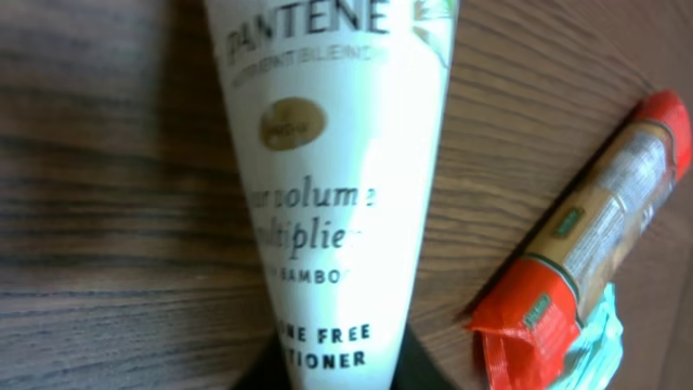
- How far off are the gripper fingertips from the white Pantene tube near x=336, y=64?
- approximately 6.9 centimetres
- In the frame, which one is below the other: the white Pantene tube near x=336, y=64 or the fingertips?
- the fingertips
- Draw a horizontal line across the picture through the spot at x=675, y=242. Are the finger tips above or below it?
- below
